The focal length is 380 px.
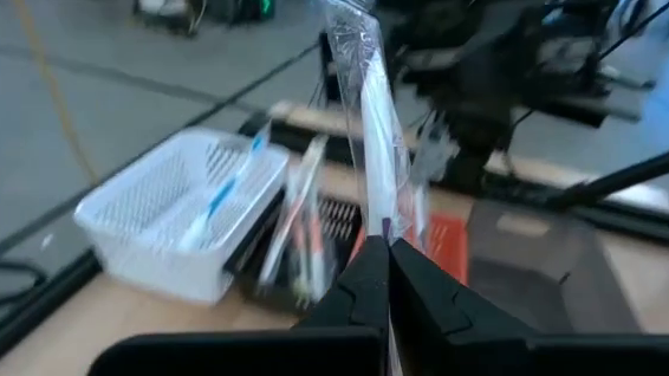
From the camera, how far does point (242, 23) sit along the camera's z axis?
4.565m

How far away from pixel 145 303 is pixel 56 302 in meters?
0.077

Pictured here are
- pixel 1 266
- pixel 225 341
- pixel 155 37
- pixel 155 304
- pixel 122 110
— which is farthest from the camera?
pixel 155 37

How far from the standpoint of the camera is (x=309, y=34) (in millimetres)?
4516

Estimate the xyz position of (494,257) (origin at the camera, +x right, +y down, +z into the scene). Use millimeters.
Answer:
(197, 85, 463)

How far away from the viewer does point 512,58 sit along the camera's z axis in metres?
0.227

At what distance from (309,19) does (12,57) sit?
314.8 cm

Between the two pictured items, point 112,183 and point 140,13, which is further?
point 140,13

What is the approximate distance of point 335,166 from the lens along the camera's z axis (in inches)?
24.34

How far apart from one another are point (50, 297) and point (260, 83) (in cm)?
300.8

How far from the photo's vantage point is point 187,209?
1.626ft

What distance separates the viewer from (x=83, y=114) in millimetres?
2515

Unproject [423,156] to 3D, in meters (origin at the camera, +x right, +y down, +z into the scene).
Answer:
(0.147, -0.052, 0.625)

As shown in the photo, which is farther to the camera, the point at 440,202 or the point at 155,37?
the point at 155,37

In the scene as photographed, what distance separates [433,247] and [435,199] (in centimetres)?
13.5

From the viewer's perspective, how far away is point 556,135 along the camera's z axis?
8.715 ft

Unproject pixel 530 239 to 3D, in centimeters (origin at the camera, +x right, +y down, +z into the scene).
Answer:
(23.1, 6.1, 44.2)

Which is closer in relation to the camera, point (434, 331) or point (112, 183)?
point (434, 331)

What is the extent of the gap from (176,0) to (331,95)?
14.694 ft

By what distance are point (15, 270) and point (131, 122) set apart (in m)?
1.303

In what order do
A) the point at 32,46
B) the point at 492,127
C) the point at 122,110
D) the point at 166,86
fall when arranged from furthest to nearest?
the point at 32,46
the point at 166,86
the point at 122,110
the point at 492,127

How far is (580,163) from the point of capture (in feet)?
7.758

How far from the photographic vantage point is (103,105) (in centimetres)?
263.3
